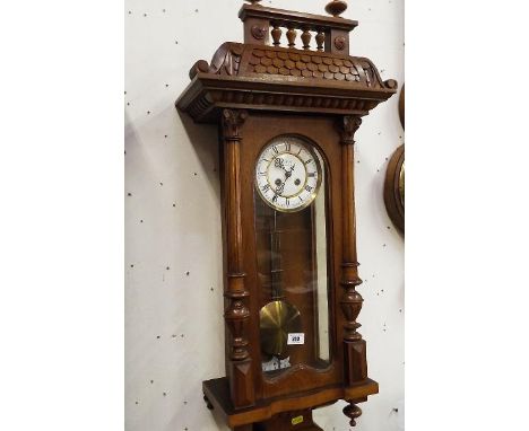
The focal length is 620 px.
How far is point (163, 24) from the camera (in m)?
1.48
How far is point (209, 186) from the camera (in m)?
1.52
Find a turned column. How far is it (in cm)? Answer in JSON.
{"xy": [235, 265], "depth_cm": 130.6}
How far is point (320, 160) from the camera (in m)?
1.41
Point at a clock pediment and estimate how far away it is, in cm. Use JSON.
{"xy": [283, 82], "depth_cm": 128.5}
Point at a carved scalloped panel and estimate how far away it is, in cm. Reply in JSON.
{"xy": [311, 66], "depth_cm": 132.8}
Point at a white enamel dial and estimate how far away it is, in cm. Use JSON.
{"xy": [287, 174], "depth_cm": 137.8}
